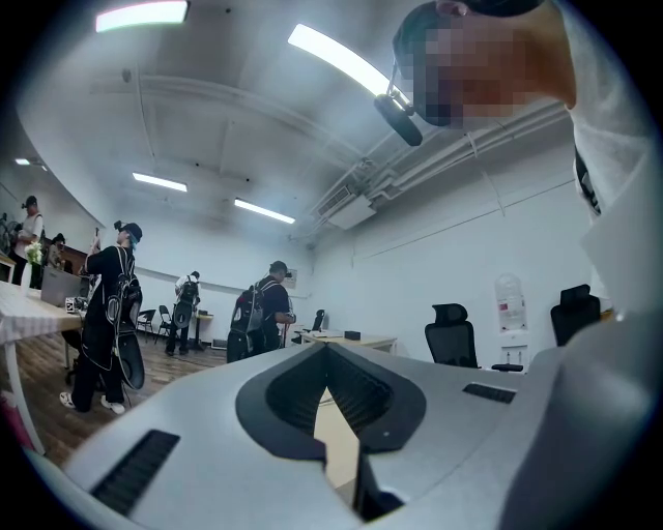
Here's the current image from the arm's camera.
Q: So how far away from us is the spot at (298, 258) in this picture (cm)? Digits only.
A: 474.5
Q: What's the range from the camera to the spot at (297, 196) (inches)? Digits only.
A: 126.4
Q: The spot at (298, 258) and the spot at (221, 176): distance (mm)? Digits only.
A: 2997
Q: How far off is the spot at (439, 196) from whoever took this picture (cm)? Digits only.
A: 193.8
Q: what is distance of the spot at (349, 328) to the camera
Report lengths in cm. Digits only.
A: 299.7
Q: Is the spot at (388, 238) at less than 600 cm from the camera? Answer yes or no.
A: yes
